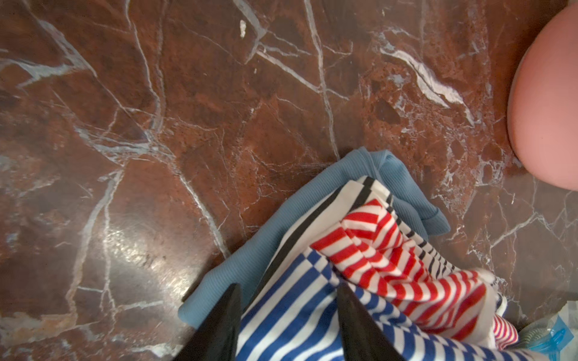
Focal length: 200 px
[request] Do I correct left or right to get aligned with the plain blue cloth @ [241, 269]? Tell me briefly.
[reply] That's left.
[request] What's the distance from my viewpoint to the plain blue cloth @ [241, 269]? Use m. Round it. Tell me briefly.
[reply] Somewhere near 0.13 meters.
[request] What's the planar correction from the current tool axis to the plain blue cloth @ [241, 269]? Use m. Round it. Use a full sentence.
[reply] The gripper should go 0.03 meters to the left and 0.02 meters down.
